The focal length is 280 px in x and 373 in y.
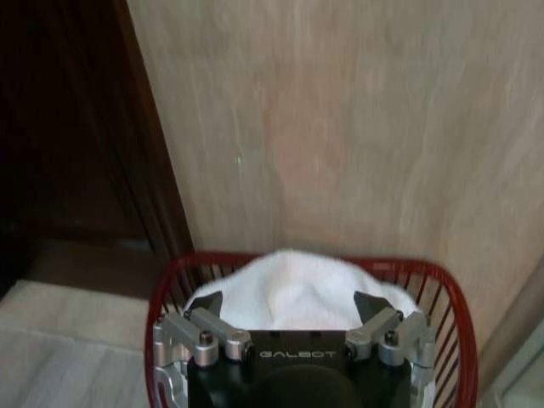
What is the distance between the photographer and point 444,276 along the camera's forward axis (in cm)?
35.2
